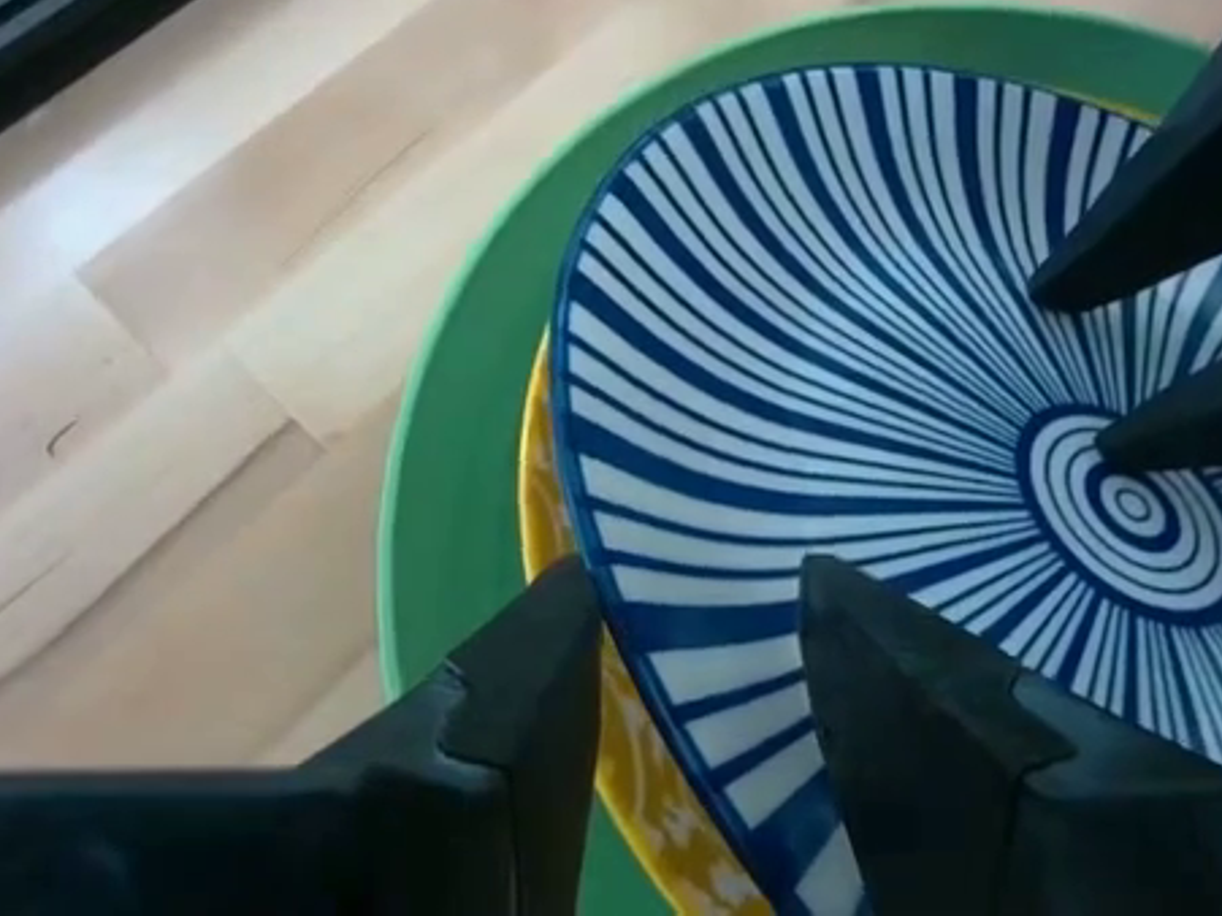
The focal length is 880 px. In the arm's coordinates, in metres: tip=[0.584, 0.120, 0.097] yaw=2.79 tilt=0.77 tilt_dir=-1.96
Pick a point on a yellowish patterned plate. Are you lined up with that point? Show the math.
Yellowish patterned plate: pixel (632, 771)
Going straight down, the gripper lands at: (687, 631)
Offset right in the image ≈ -0.009 m
Offset up in the image ≈ -0.020 m
Image right, in the arm's axes = (cos(yaw), sin(yaw)) = (cos(2.79), sin(2.79)) = (-0.939, 0.344)
Image up, in the arm's axes = (-sin(yaw), cos(yaw)) = (-0.344, -0.939)
Move = offset right × image right + offset up × image up = -0.009 × (-0.939, 0.344) + (-0.020) × (-0.344, -0.939) = (0.015, 0.016) m
Target = tip + move = (0.584, 0.120) + (0.015, 0.016) = (0.599, 0.136) m
Distance to move = √(0.015² + 0.016²) = 0.022 m
Lined up (within 0.02 m)? 0.022 ≥ 0.02, so no
